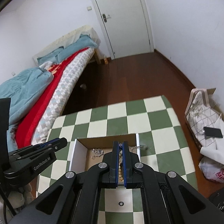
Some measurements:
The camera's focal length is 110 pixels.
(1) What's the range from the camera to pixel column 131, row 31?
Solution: 64.3 inches
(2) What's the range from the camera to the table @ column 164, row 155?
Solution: 10.2 inches
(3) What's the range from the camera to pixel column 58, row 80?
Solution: 32.3 inches
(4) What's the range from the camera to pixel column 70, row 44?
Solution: 66.9 inches
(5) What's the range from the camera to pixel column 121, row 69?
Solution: 66.1 inches
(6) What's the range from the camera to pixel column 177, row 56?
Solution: 41.8 inches
